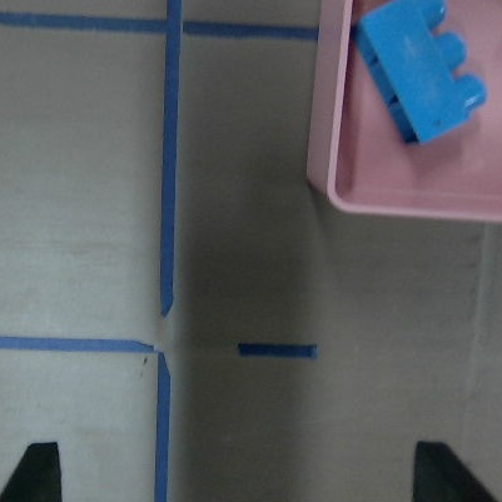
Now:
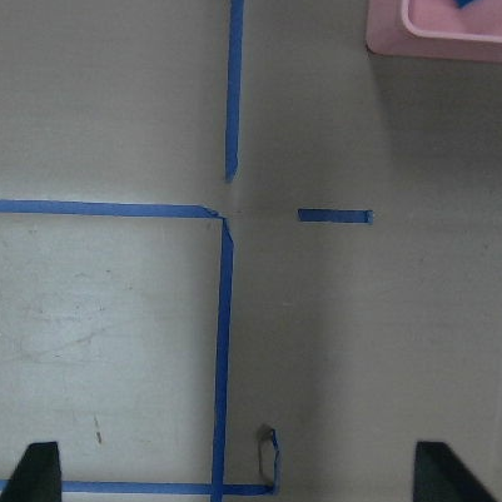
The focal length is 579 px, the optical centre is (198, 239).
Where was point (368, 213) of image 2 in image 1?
[312, 348]
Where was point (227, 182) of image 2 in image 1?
[162, 317]
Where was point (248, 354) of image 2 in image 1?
[187, 489]
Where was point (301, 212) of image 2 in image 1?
[241, 347]
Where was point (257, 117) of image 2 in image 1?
[194, 250]
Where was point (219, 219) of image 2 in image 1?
[155, 354]
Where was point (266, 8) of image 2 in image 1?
[203, 138]
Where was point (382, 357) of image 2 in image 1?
[326, 491]
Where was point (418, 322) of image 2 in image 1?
[364, 456]
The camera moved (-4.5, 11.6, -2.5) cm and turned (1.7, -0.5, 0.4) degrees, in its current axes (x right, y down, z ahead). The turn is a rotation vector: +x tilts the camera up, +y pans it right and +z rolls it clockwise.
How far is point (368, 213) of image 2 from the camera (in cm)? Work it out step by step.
Match in image 1: (312, 348)
Lens distortion: small
Without the rotation = (312, 348) rotated by (-1.7, 0.5, -0.4) degrees = (319, 365)
Parallax in y = 365 − 213 = 152 px
Pixels from centre = 365 − 239 = 126 px
Depth = (focal length × move down − pixels from centre × move ahead) / parallax = (579 × 11.6 − 126 × (-2.5)) / 152 = (6716.4 − (-315)) / 152 = 7031.4 / 152 = 46.3 cm
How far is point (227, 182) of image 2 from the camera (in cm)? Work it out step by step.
Match in image 1: (162, 317)
Lens distortion: small
Without the rotation = (162, 317) rotated by (-1.7, 0.5, -0.4) degrees = (168, 335)
Parallax in y = 335 − 182 = 153 px
Pixels from centre = 335 − 239 = 96 px
Depth = (focal length × move down − pixels from centre × move ahead) / parallax = (579 × 11.6 − 96 × (-2.5)) / 153 = (6716.4 − (-240)) / 153 = 6956.4 / 153 = 45.5 cm
